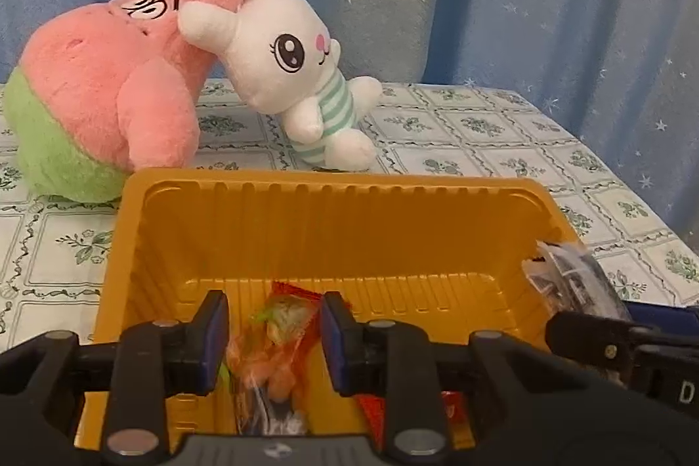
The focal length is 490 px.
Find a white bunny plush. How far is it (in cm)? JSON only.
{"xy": [296, 70], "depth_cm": 35.2}
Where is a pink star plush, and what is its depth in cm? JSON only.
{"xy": [119, 75], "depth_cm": 29.8}
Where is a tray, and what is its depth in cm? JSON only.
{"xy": [323, 214], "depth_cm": 28.6}
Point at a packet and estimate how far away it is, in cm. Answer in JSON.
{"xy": [572, 280], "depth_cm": 17.2}
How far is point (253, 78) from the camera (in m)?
0.34
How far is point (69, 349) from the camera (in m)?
0.09
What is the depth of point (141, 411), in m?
0.07
